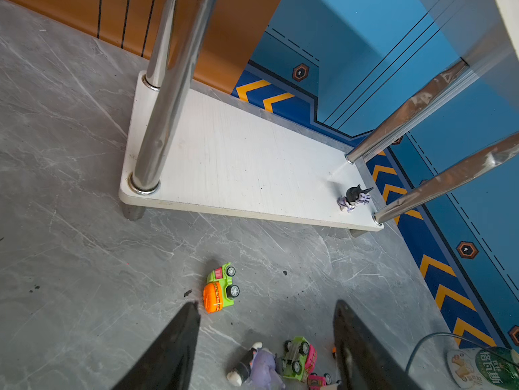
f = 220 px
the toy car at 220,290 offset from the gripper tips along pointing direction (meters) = 0.125
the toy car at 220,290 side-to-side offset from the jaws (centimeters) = left 5.1
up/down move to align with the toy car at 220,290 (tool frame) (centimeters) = down 13.6
